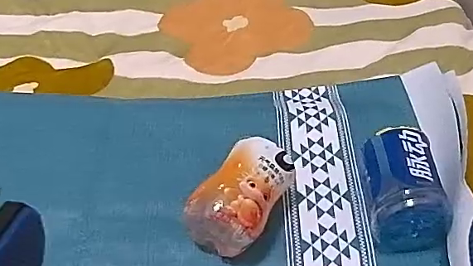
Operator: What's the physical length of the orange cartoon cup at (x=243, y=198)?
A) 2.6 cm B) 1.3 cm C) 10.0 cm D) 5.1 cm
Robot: C
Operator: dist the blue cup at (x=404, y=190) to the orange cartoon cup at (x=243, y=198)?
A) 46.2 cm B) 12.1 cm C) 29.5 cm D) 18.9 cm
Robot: B
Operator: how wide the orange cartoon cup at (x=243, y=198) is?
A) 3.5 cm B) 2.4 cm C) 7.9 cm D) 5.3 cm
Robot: D
